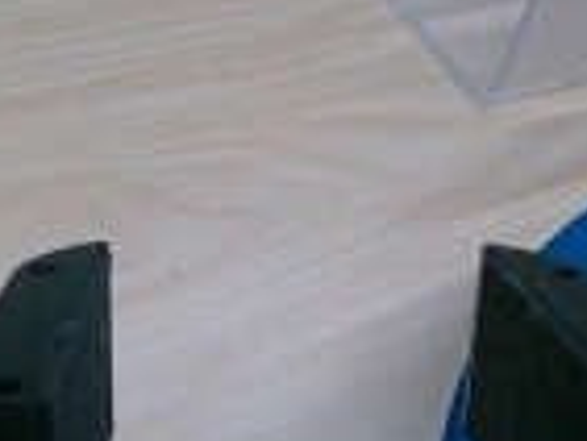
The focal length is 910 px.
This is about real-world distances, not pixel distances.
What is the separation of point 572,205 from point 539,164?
1.5cm

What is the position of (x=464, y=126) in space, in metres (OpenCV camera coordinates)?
(0.045, -0.024, 0.246)

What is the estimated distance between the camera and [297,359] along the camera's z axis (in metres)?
0.19

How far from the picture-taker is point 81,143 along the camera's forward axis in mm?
217

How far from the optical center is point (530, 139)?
247 millimetres

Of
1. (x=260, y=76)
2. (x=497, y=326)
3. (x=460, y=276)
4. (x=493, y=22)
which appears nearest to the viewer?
(x=497, y=326)

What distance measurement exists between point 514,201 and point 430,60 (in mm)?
54

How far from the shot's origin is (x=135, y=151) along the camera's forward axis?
8.59 inches

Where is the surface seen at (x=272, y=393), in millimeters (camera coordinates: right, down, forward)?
(-4, 35, 180)

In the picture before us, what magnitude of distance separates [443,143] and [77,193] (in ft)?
0.31

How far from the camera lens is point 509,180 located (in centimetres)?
23.5

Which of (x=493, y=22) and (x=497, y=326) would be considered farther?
(x=493, y=22)

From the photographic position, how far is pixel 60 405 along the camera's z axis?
80 mm

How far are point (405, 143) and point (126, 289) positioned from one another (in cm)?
8.6

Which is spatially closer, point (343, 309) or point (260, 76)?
point (343, 309)

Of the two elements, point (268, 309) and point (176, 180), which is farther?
point (176, 180)

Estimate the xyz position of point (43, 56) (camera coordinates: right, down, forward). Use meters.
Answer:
(-0.065, -0.042, 0.235)

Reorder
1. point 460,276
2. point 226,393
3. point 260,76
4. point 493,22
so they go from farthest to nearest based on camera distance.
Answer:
point 493,22
point 260,76
point 460,276
point 226,393

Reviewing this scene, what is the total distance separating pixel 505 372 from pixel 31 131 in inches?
5.87

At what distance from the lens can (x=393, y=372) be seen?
0.618 feet

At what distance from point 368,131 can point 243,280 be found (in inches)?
2.44

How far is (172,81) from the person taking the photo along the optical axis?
9.34 inches

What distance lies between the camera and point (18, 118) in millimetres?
219
